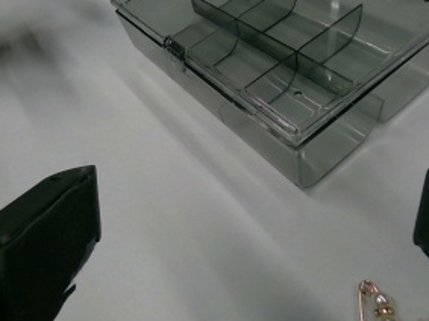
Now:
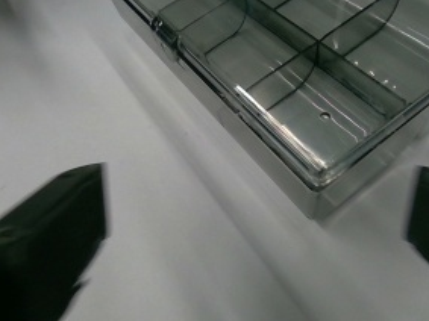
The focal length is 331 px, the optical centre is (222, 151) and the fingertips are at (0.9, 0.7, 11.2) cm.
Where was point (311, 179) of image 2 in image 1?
[289, 137]
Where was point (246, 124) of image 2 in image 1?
[240, 107]
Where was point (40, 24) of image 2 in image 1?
[65, 58]
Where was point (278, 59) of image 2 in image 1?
[266, 70]
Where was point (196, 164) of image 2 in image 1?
[202, 156]
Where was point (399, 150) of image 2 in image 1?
[366, 131]
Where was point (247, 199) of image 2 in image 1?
[246, 178]
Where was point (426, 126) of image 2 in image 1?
[386, 109]
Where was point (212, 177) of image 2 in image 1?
[216, 165]
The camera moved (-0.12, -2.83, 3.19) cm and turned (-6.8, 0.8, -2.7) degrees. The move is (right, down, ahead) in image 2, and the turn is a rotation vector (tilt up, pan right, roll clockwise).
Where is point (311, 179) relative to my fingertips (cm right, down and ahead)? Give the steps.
Same point in image 1: (289, 137)
Lens distortion: small
Without the rotation = (289, 137) rotated by (6.8, -0.8, 2.7) degrees = (286, 100)
Parallax in y = 100 - 179 = -79 px
Pixels from centre = 100 - 151 = -51 px
Depth = (focal length * move down - pixels from centre * move ahead) / parallax = (331 * (-2.83) - (-51) * 3.19) / (-79) = (-936.73 - (-162.69)) / (-79) = -774.04 / (-79) = 9.8 cm
Right of the camera = (x - centre x) * depth / focal length = (311 - 222) * 9.8 / 331 = 2.6 cm
Down from the camera = (y - centre y) * depth / focal length = (179 - 151) * 9.8 / 331 = 0.8 cm
From the fingertips = (right, down, depth) - fingertips = (2.6, 0.8, 9.8) - (0.9, 0.7, 11.2) = (1.7, 0.1, -1.4) cm
Between the fingers? yes
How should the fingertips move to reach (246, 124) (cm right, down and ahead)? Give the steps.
Same point in image 1: (240, 107)
Lens distortion: small
Without the rotation = (240, 107) rotated by (6.8, -0.8, 2.7) degrees = (239, 67)
Parallax in y = 67 - 124 = -57 px
Pixels from centre = 67 - 151 = -84 px
Depth = (focal length * move down - pixels from centre * move ahead) / parallax = (331 * (-2.83) - (-84) * 3.19) / (-57) = (-936.73 - (-267.96)) / (-57) = -668.77 / (-57) = 11.7 cm
Right of the camera = (x - centre x) * depth / focal length = (246 - 222) * 11.7 / 331 = 0.8 cm
Down from the camera = (y - centre y) * depth / focal length = (124 - 151) * 11.7 / 331 = -1.0 cm
From the fingertips = (right, down, depth) - fingertips = (0.8, -1.0, 11.7) - (0.9, 0.7, 11.2) = (-0.1, -1.7, 0.5) cm
Between the fingers? maybe
